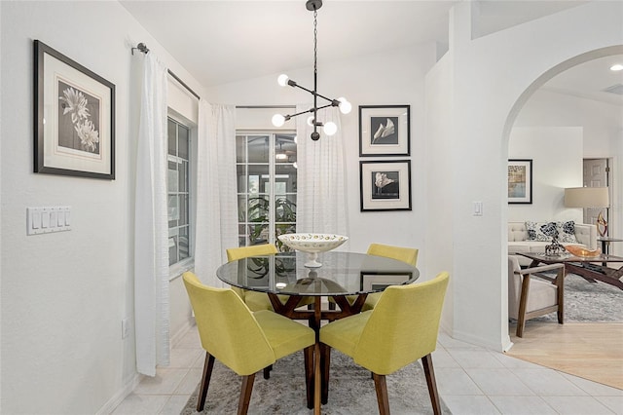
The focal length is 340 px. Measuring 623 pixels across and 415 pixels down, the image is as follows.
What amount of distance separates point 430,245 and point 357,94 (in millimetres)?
1878

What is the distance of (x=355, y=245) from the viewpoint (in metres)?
3.92

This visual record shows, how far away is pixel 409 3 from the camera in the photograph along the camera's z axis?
9.64ft

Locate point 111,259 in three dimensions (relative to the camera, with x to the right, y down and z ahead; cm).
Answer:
(-119, 31, 202)

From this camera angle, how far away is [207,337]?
1.84m

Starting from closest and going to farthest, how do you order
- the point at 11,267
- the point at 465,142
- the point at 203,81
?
1. the point at 11,267
2. the point at 465,142
3. the point at 203,81

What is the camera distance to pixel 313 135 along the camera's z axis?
250cm

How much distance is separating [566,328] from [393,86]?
3002 millimetres

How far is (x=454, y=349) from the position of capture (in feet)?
9.31

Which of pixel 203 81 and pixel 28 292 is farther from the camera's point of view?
pixel 203 81

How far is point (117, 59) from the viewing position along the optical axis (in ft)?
6.89

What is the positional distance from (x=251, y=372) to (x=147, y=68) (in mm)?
1997

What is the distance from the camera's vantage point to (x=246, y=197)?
13.1ft

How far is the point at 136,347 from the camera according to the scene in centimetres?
225

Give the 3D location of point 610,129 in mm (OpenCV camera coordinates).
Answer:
(5466, -1431, 6230)

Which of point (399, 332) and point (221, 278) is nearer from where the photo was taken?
point (399, 332)

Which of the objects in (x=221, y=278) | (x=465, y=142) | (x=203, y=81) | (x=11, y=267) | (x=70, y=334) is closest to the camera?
(x=11, y=267)

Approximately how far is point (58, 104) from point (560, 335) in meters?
4.06

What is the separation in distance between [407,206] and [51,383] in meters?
3.37

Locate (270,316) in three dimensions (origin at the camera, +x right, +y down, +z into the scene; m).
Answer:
(-0.26, 0.69, 2.17)

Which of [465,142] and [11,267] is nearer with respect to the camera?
[11,267]

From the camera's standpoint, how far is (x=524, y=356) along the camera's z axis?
2682 millimetres

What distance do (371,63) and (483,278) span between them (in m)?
2.59
